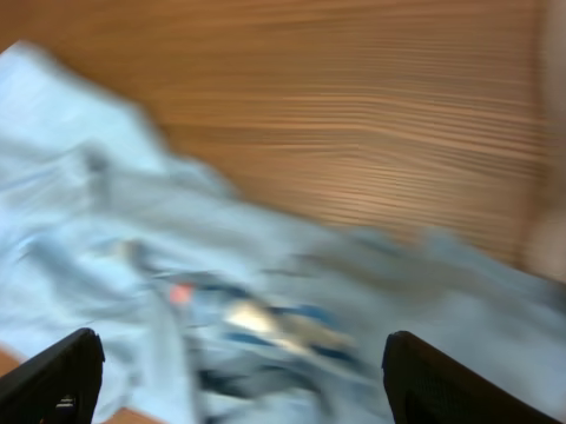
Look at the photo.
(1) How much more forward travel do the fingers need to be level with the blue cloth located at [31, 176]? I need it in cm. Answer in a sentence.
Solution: I'd say 26.3 centimeters.
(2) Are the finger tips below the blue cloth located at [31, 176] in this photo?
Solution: Yes.
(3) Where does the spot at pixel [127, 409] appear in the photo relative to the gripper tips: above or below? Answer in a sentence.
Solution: The spot at pixel [127, 409] appears below the gripper tips in the photo.
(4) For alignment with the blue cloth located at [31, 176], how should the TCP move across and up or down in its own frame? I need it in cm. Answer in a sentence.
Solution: It's 19.8 centimeters left and 4.7 centimeters down.
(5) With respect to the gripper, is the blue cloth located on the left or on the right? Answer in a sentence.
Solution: Pretty sure it's left.
